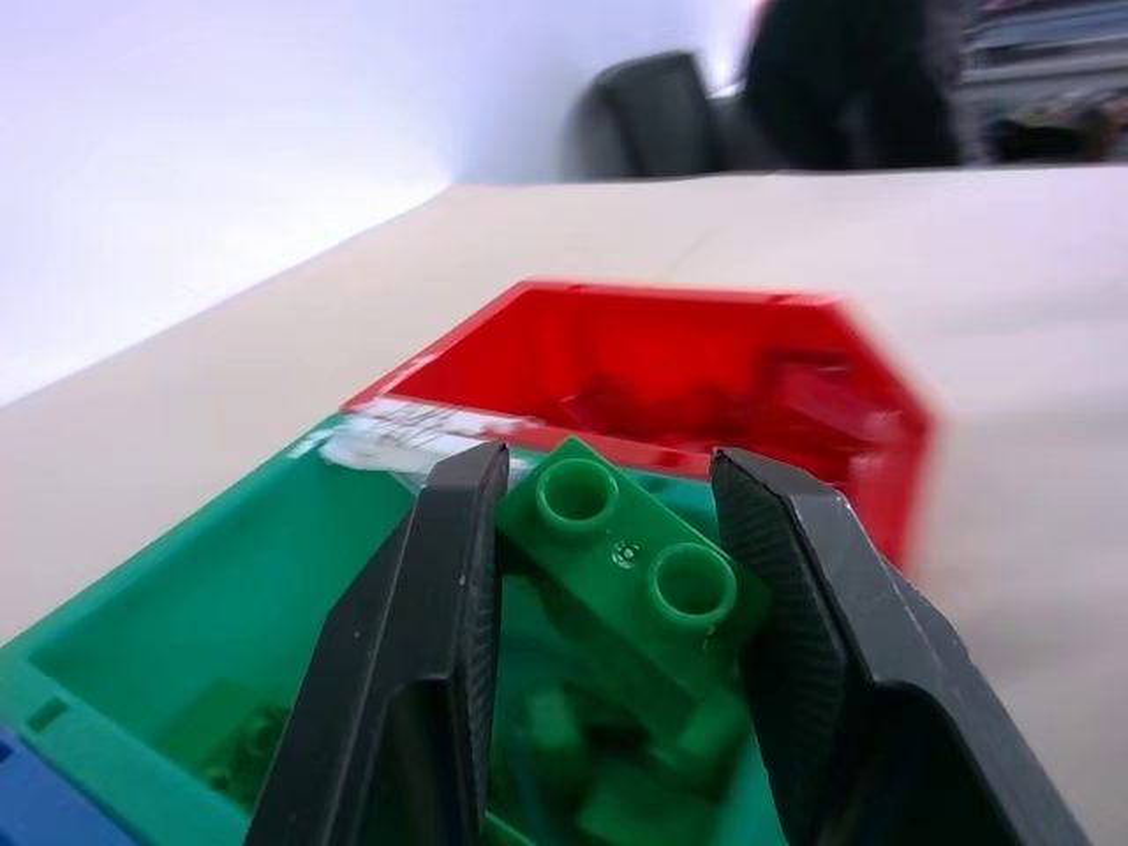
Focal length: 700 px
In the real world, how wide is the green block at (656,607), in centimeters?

2.0cm

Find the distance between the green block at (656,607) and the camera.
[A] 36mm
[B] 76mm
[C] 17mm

[B]

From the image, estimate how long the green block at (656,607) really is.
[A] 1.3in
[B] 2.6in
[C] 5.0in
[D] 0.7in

[A]

